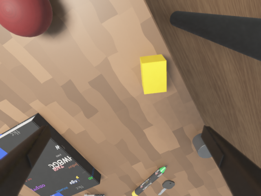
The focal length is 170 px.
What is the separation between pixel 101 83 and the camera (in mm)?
257

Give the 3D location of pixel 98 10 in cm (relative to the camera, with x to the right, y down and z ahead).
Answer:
(-3.9, -10.9, 21.0)

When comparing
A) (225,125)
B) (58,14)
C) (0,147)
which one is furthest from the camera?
(225,125)

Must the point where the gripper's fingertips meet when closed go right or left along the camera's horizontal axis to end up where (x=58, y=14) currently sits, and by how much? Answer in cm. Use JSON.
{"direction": "left", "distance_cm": 8.7}

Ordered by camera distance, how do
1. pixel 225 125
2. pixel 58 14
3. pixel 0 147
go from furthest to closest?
1. pixel 225 125
2. pixel 0 147
3. pixel 58 14

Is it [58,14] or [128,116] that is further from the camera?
[128,116]

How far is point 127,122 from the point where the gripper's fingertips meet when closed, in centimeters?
18.9

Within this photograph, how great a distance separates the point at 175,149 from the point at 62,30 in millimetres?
280

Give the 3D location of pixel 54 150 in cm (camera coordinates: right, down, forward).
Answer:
(-13.2, 9.1, 29.1)

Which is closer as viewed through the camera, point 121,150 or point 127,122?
point 127,122

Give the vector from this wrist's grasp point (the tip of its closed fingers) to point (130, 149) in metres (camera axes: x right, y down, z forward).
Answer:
(0.001, 0.077, 0.219)

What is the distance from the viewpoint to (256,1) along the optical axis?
1042mm

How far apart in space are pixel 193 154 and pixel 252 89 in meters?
1.317

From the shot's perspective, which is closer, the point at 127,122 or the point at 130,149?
the point at 127,122

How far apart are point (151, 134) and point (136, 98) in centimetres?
8.2

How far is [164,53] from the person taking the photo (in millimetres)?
238

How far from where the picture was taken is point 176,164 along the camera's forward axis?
0.349 meters

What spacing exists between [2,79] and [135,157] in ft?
0.855

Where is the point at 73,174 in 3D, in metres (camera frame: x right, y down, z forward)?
(-0.108, 0.146, 0.321)

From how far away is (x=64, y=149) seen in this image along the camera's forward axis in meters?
0.294

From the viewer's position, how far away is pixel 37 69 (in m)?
0.244

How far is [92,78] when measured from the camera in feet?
0.830

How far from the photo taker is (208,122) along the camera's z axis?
4.842 feet

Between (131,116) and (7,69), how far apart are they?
0.648 feet

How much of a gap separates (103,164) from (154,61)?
0.236 metres

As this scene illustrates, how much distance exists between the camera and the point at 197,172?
36.3cm
